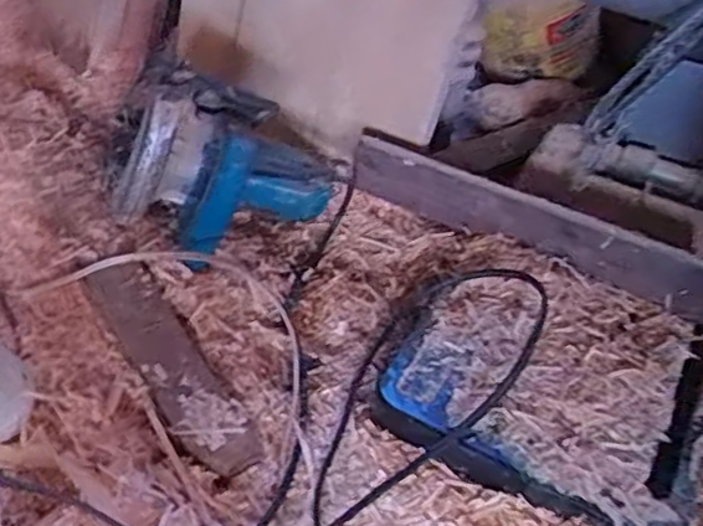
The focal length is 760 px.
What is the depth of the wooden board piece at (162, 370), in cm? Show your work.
Edges: (102, 270), (240, 473)
True size ≈ 22.0 cm
Size in the image = sqrt((240 - 102)^2 + (473 - 270)^2) = 245 px
Distance = focal length * true size / size in the image = 760 * 22.0 / 245 = 68.2 cm
